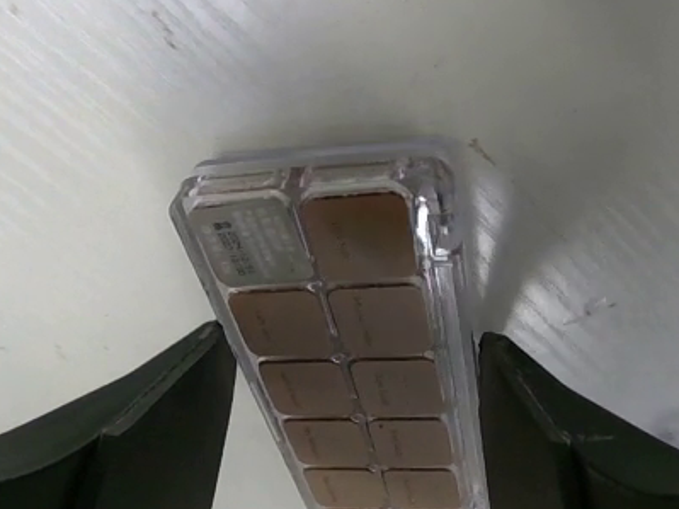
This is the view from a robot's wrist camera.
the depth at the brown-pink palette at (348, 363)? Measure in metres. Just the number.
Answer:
0.141
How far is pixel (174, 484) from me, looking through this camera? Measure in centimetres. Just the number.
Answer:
10.9
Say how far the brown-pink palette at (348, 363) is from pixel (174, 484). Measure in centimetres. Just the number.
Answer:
4.6
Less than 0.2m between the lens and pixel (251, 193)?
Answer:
yep
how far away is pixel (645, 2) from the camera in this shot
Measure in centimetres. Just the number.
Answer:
10.2
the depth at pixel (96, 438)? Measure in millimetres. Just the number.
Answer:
86
